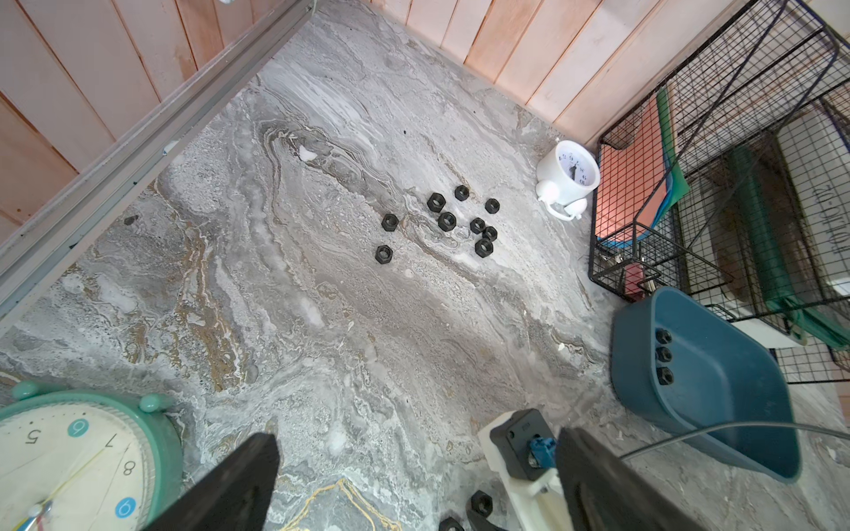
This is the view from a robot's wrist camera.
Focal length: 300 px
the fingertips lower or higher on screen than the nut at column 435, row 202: Lower.
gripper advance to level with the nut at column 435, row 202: 0.320 metres.
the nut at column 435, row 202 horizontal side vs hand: Right.
